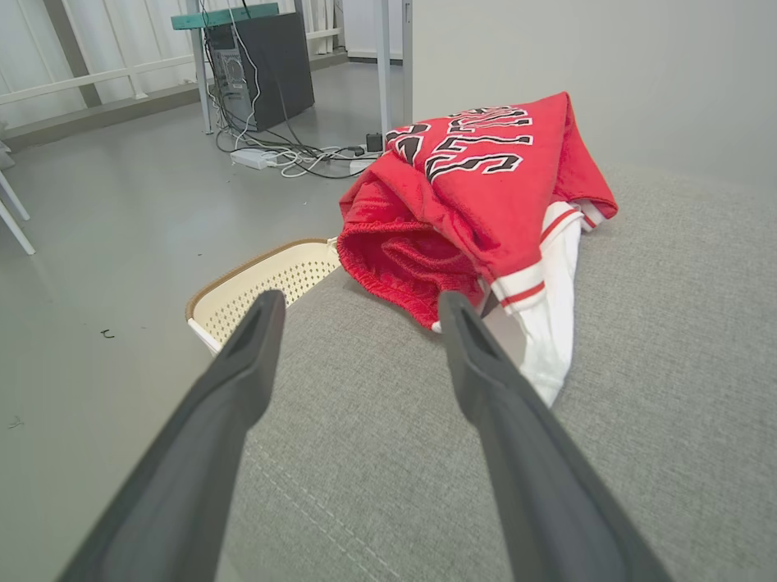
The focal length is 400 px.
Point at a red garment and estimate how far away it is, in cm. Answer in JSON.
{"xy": [450, 199], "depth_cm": 23.9}
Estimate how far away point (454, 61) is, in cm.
82.7
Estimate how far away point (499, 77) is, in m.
0.79
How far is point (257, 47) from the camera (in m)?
1.52
